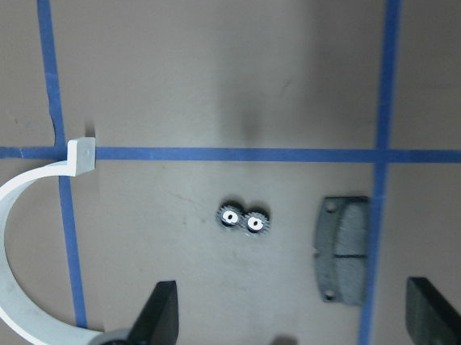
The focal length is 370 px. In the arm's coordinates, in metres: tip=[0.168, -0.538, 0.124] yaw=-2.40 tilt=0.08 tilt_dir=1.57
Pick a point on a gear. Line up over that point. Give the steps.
Gear: pixel (255, 220)
Going straight down, the gripper lands at: (287, 198)
Error right in the image ≈ -0.025 m
Error up in the image ≈ -0.017 m
Image right, in the arm's axes = (cos(yaw), sin(yaw)) = (cos(-2.40), sin(-2.40)) = (-0.737, -0.675)
Image up, in the arm's axes = (-sin(yaw), cos(yaw)) = (0.675, -0.737)
Move = error right × image right + error up × image up = -0.025 × (-0.737, -0.675) + (-0.017) × (0.675, -0.737) = (0.007, 0.029) m
New position = tip + move = (0.168, -0.538) + (0.007, 0.029) = (0.175, -0.509) m
Distance to move = √(0.007² + 0.029²) = 0.030 m
Lined up before moving (within 0.02 m)? 0.030 ≥ 0.02, so no
